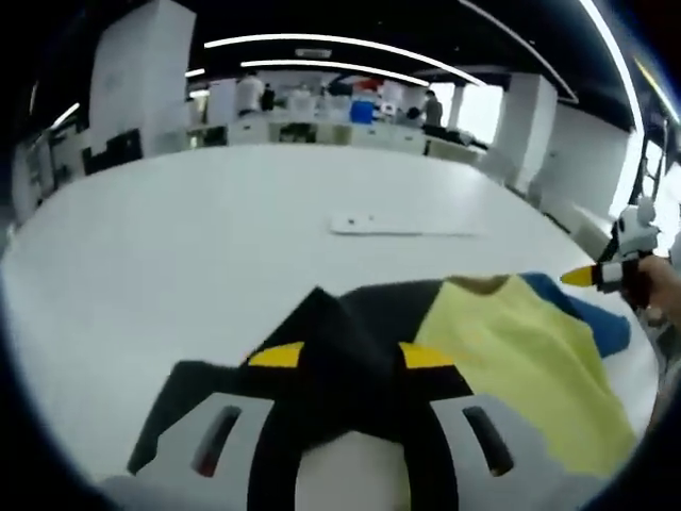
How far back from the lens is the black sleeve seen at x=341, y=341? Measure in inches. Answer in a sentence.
The estimated depth of the black sleeve seen at x=341, y=341 from the camera is 5.3 inches.
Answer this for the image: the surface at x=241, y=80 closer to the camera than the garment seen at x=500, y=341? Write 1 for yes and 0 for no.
0
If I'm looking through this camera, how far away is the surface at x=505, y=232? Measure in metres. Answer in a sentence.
Seen from the camera, the surface at x=505, y=232 lies at a depth of 0.371 metres.
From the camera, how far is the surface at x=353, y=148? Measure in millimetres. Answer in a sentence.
The surface at x=353, y=148 sits 767 millimetres from the camera.
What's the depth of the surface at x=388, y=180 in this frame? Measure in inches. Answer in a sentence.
The z-distance from the camera to the surface at x=388, y=180 is 19.4 inches.
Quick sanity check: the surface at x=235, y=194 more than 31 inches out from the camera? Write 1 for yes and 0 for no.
0
